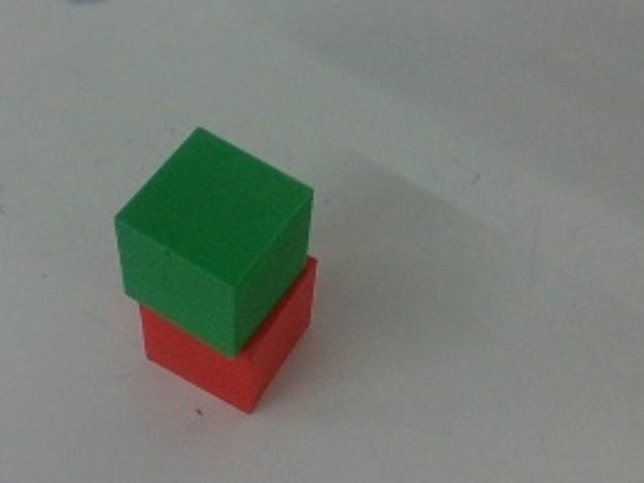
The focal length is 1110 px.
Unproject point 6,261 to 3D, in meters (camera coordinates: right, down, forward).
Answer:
(-0.137, 0.009, 0.476)

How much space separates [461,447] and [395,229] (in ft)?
0.344

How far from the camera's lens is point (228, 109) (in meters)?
0.530

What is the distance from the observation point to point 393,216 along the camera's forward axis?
50.7 centimetres

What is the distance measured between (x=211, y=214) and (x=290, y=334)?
0.288ft

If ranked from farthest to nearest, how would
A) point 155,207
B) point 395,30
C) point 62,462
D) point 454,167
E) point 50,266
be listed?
point 395,30
point 454,167
point 50,266
point 62,462
point 155,207

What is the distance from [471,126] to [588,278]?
0.093 m

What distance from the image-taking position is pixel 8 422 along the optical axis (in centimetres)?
43.8

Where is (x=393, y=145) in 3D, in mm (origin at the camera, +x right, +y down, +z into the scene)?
(34, -45, 528)

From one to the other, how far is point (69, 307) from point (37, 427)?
2.13 inches

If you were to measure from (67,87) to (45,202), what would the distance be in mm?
66

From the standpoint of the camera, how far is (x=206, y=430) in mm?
445

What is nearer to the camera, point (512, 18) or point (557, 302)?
point (557, 302)

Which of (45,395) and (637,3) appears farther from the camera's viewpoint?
(637,3)

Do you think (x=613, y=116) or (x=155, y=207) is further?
(x=613, y=116)

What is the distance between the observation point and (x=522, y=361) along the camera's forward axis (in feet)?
1.555

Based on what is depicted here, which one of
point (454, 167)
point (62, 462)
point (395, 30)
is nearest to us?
point (62, 462)

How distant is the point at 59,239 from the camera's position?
1.587ft

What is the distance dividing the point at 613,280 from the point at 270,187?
0.192m

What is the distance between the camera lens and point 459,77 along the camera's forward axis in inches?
21.82

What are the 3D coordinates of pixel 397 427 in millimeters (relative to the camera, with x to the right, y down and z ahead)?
(30, 75, 452)

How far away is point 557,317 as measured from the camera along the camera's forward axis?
1.599 feet

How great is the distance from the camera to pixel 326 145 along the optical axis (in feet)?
1.718
